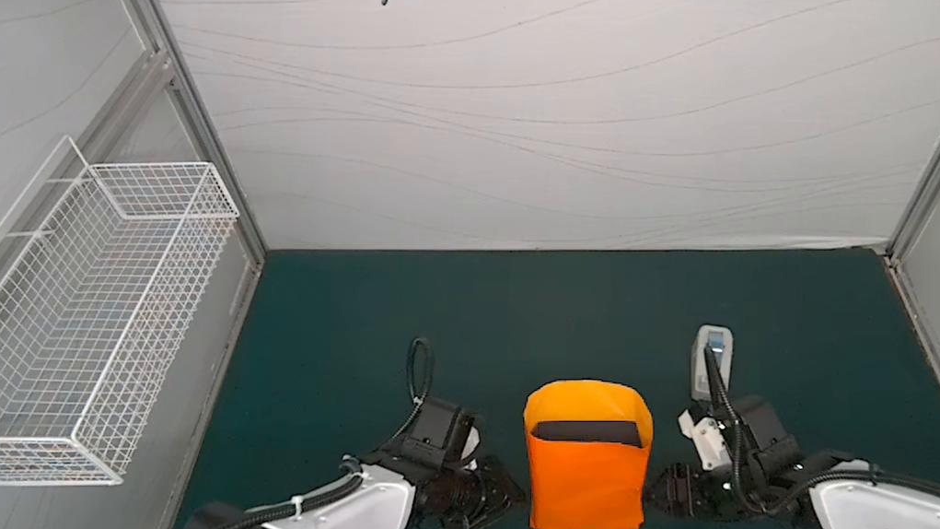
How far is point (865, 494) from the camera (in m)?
0.599
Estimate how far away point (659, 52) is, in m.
0.979
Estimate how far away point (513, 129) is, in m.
1.086
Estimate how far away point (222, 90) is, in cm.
102.4
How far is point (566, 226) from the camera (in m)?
1.227
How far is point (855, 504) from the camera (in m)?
0.603
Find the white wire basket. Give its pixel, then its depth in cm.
(54, 351), 70.3 cm
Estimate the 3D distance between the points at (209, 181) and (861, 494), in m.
0.760
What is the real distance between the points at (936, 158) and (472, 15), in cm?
78.8
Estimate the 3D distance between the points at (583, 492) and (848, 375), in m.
0.504
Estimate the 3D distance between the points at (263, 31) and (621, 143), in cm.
55.5
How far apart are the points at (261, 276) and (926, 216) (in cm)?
119.9
